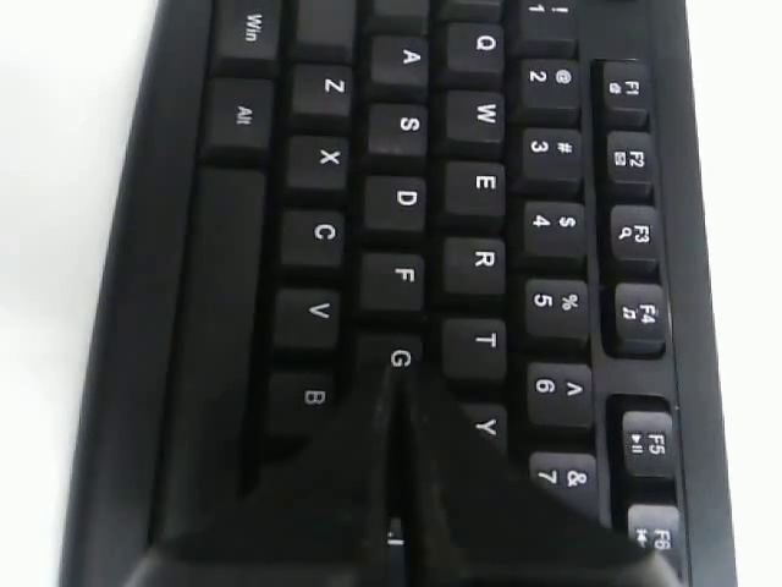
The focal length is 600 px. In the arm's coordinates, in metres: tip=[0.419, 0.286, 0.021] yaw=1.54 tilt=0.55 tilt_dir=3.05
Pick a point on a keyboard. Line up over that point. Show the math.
Keyboard: pixel (449, 184)
Where the gripper would land: (394, 433)
Offset right in the image ≈ 0.012 m
Offset up in the image ≈ 0.058 m
Image right, in the arm's axes = (cos(yaw), sin(yaw)) = (cos(1.54), sin(1.54)) = (0.031, 1.000)
Image up, in the arm's axes = (-sin(yaw), cos(yaw)) = (-1.000, 0.031)
Move = offset right × image right + offset up × image up = 0.012 × (0.031, 1.000) + 0.058 × (-1.000, 0.031) = (-0.058, 0.014) m
Goal = tip + move = (0.419, 0.286) + (-0.058, 0.014) = (0.361, 0.300) m
Distance to move = √((-0.058)² + 0.014²) = 0.060 m
Lined up before the move (within 0.02 m)? 0.060 ≥ 0.02, so no
